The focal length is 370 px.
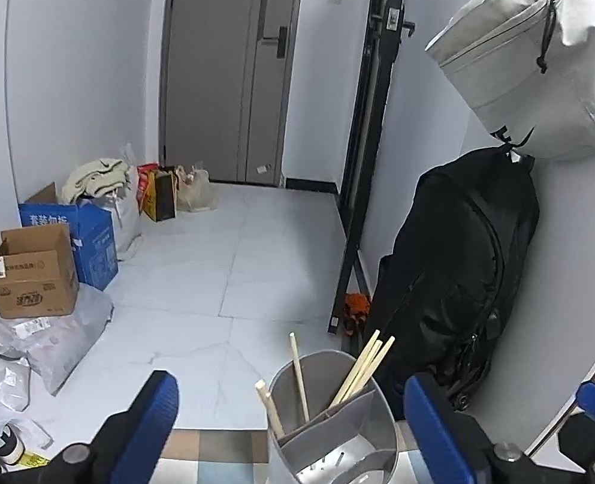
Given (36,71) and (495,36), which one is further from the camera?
(36,71)

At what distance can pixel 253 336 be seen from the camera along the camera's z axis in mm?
1164

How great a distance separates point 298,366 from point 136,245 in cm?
147.5

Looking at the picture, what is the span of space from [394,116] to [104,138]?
1401mm

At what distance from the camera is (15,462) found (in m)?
0.568

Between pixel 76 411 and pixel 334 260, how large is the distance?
1230mm

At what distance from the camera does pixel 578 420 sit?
0.326 ft

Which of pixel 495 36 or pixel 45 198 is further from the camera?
pixel 45 198

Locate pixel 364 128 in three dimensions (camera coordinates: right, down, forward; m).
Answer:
(0.370, -0.634, 1.969)

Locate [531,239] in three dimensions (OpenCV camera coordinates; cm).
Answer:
(33.8, -1.3, 45.8)

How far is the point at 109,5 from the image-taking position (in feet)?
4.563

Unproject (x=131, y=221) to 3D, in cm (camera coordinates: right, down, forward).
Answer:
(-70.5, -10.3, 147.0)

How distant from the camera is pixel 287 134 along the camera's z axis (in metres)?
2.382

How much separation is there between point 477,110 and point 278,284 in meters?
1.168

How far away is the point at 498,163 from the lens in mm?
465

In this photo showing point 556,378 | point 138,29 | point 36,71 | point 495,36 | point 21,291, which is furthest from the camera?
point 138,29

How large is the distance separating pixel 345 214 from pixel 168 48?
157.7 cm

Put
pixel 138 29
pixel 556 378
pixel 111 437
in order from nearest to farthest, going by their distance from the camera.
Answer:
1. pixel 111 437
2. pixel 556 378
3. pixel 138 29

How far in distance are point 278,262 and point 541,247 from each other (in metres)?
1.250

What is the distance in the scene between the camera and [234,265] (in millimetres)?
1541

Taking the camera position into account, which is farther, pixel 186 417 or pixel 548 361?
pixel 186 417

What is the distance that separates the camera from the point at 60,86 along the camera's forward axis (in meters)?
1.165

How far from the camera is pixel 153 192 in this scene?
1.766 metres
